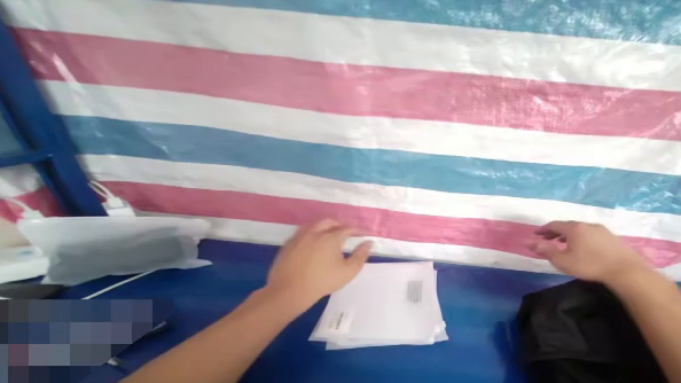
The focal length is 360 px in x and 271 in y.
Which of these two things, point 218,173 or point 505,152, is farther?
point 218,173

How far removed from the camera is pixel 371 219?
63.8 cm

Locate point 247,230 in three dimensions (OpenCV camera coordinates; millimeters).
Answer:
(-157, 96, 706)

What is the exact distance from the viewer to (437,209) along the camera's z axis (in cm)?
57.8

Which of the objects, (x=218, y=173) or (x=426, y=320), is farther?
(x=218, y=173)

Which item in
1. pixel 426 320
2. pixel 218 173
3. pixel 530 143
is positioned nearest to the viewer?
pixel 426 320

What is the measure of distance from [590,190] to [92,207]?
2.458 ft

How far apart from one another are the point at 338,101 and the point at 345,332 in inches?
15.25

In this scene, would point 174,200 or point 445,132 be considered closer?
point 445,132

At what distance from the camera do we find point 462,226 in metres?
0.578

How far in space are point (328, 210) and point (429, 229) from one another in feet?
0.591

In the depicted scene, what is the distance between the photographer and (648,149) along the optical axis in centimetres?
43.0

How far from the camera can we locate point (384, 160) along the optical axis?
565mm

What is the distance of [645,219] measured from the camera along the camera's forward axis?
44.1 centimetres

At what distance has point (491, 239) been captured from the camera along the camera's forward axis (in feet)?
1.853

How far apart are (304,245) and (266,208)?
28.4 centimetres

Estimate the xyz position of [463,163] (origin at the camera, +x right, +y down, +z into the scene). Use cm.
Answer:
(17.9, -5.8, 52.9)

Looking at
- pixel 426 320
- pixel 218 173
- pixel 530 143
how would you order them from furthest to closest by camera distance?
1. pixel 218 173
2. pixel 530 143
3. pixel 426 320

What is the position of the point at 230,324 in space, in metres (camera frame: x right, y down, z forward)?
(-0.098, 0.160, 0.343)

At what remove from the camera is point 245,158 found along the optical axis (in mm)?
660

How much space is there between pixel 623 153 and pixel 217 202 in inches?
26.31

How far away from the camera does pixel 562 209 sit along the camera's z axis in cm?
50.2

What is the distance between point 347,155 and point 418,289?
0.282 metres
